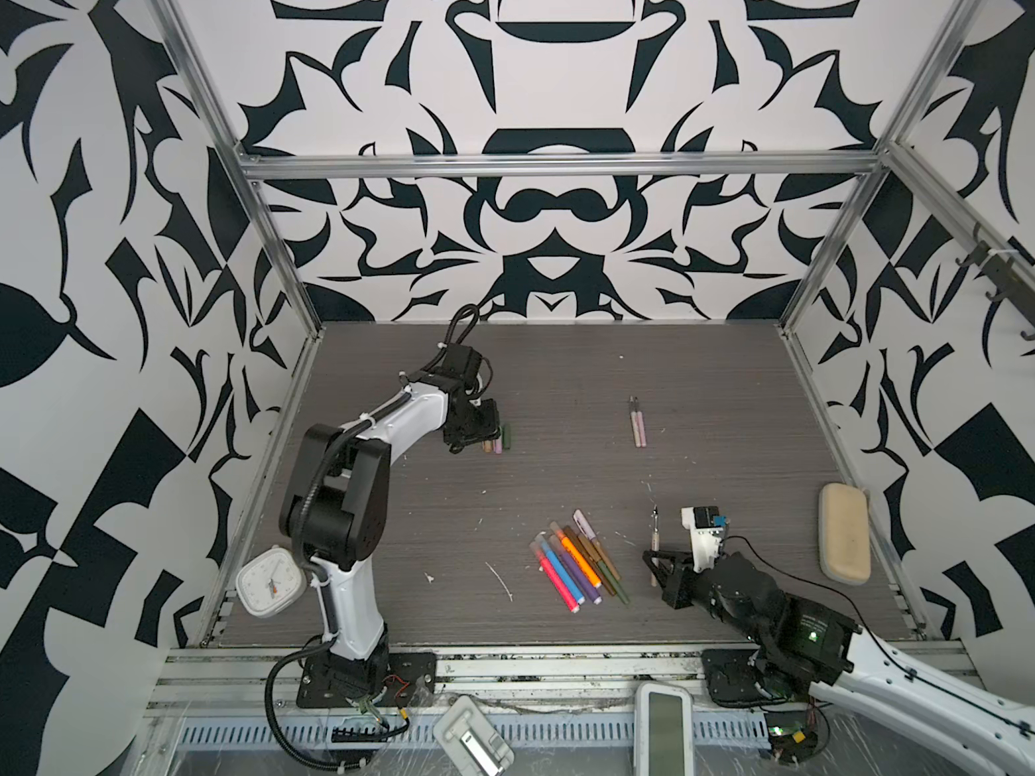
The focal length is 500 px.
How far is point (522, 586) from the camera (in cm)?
84.3
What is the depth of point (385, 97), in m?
0.869
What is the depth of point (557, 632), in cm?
80.4
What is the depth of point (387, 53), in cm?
82.1
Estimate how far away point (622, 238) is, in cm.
111.0
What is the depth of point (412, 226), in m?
1.070
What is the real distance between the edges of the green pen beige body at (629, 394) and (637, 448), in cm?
12.4
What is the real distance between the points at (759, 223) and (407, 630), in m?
1.037
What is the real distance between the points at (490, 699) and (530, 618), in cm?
12.5
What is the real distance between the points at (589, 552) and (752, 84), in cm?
85.1
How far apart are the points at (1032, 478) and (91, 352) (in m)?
1.240
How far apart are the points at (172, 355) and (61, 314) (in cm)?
20.1
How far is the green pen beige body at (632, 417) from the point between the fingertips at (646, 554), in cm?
31.6
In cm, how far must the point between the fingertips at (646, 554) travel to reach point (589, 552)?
10.2
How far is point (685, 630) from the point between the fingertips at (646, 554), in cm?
13.1
